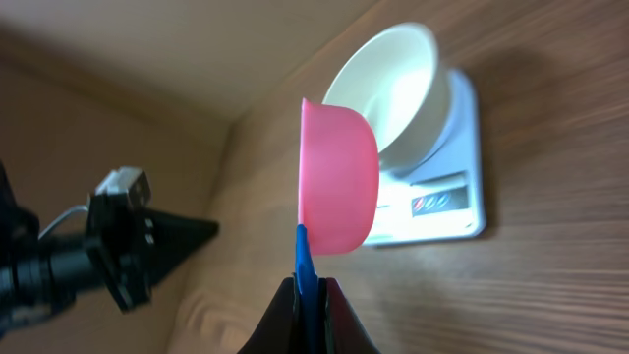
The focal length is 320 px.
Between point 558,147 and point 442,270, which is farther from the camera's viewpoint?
point 442,270

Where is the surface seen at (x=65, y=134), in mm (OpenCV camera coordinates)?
(-647, -111, 830)

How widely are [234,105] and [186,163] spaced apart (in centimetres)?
23.6

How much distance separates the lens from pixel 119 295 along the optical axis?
0.914 feet

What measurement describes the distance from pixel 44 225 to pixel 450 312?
909 mm

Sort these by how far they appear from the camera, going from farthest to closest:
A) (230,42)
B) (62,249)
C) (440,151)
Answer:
(230,42) > (440,151) > (62,249)

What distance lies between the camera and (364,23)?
0.620m

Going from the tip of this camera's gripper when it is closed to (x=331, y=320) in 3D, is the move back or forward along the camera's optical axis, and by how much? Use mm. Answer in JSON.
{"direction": "back", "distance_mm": 28}

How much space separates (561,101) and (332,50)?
0.487 m

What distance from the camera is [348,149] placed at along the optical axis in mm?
126

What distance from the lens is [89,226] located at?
25.5 centimetres

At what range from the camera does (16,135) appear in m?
0.773

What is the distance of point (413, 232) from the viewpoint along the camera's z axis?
13.41 inches

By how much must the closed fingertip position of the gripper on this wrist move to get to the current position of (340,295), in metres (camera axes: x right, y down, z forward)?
(0.008, -0.005, -0.015)

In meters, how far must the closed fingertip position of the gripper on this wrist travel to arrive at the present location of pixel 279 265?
0.478

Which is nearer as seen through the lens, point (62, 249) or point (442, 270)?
point (62, 249)

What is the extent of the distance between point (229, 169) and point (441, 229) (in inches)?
29.33

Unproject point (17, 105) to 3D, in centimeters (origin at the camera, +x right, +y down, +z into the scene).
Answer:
(-73.1, -17.6, 78.5)

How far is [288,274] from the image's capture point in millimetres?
523

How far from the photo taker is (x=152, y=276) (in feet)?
0.943

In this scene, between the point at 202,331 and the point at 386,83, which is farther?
the point at 202,331

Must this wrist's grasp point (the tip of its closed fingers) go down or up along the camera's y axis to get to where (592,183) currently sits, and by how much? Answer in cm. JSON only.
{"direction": "up", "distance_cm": 2.9}

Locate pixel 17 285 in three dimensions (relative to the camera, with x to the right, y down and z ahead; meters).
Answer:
(-0.227, 0.084, 0.244)

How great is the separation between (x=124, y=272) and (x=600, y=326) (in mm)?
360

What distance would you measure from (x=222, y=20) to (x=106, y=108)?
1.492 feet

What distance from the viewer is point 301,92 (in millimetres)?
737

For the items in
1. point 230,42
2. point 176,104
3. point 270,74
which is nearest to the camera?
point 230,42
